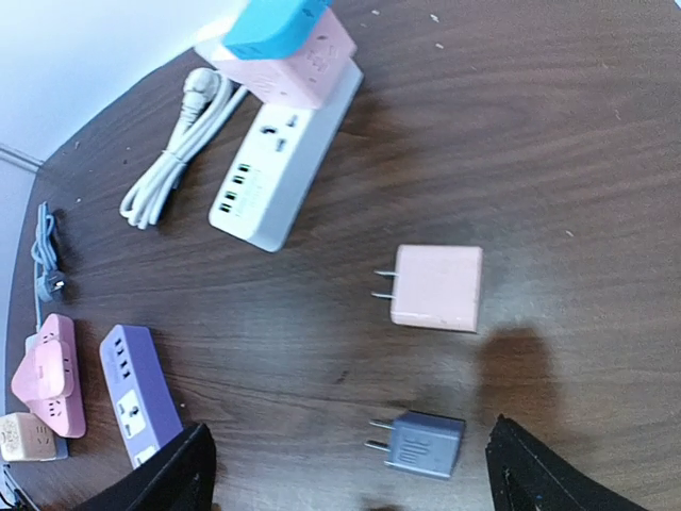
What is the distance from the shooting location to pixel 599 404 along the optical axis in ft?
0.472

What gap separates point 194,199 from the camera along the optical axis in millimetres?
305

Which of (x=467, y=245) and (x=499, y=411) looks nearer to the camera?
(x=499, y=411)

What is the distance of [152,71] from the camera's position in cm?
43.4

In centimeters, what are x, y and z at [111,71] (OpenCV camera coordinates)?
(-37.6, -29.0, 44.3)

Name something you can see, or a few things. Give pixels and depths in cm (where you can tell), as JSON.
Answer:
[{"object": "pink plug", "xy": [436, 289], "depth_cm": 17.0}, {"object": "blue plug", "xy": [271, 16], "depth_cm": 15.6}, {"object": "pink cube socket", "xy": [299, 54]}, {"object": "white power strip", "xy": [282, 181], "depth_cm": 22.8}, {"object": "small grey plug", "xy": [426, 445], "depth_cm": 15.2}]

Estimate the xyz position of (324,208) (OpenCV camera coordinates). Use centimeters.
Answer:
(-1.5, -3.0, 24.3)

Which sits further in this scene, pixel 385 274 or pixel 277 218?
pixel 277 218

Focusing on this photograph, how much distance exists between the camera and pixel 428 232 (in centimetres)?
20.8

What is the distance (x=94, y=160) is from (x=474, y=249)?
1.788ft

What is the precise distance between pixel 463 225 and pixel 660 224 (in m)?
0.121

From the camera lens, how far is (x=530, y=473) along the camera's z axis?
67 millimetres

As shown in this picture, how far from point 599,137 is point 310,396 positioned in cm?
24.1

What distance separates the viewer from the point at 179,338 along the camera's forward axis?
272mm

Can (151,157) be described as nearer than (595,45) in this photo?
No

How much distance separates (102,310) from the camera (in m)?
0.337

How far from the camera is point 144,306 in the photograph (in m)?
0.302

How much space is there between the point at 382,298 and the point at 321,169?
103 millimetres
